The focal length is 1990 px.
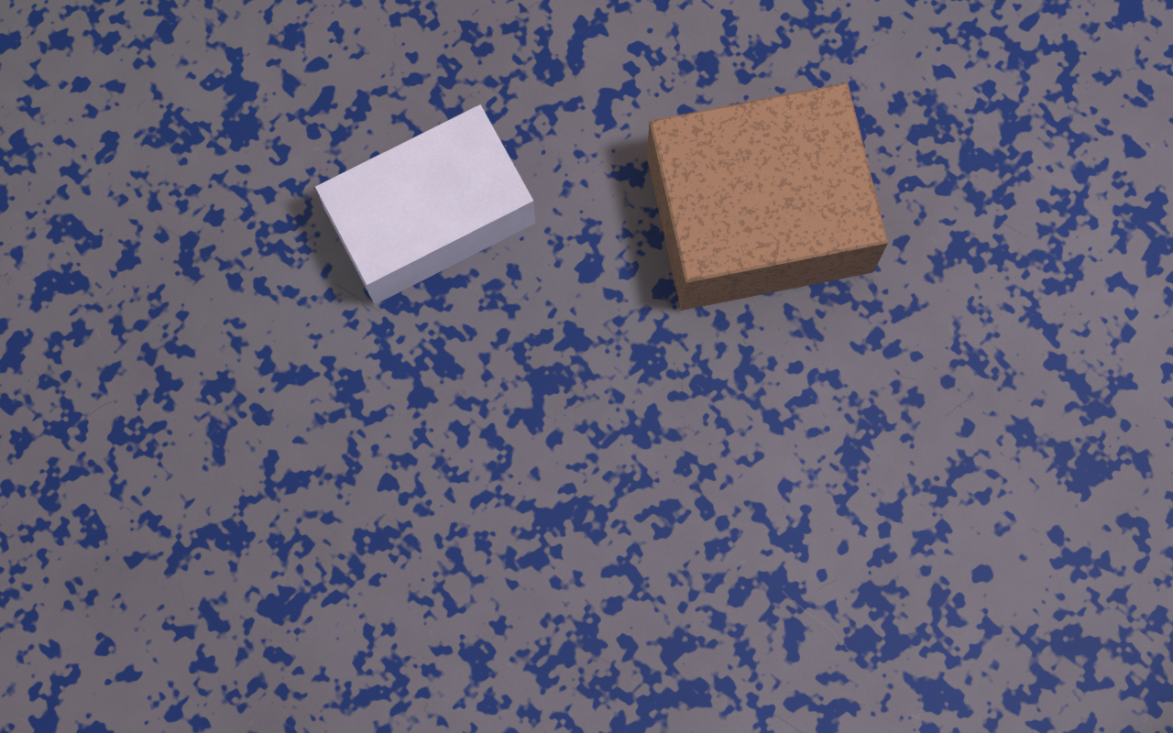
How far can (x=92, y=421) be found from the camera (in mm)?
656

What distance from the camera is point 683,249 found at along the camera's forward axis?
0.633 m

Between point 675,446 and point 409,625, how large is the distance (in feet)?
0.342

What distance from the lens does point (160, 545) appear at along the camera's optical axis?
2.120 feet

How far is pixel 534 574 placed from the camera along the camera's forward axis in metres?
0.644

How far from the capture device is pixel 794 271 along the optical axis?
0.645 meters

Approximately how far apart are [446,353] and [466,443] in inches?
1.24

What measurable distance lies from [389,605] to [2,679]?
0.412 feet

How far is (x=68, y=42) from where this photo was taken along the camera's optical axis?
68.7cm

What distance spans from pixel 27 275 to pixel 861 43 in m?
0.294

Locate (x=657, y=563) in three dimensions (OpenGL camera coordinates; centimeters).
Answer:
(2.3, -6.4, -64.4)

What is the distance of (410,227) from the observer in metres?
0.646

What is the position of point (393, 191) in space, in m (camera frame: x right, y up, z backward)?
(-0.063, 0.057, -0.649)

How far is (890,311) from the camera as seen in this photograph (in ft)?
2.179
